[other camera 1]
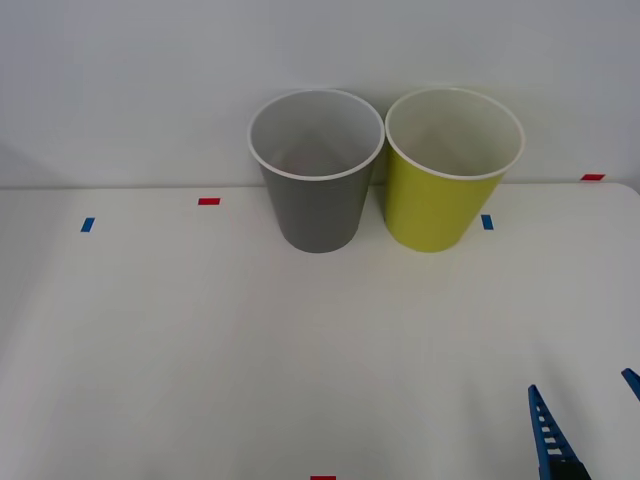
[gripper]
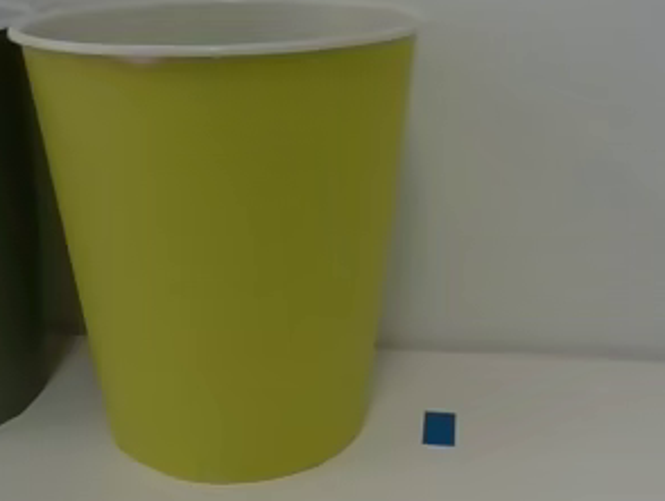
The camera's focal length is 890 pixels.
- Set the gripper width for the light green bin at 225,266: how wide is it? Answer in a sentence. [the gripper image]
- The light green bin at 225,266 has a width of 17 cm.
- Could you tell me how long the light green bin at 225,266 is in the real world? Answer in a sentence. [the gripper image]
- The estimated length of the light green bin at 225,266 is 29 cm.
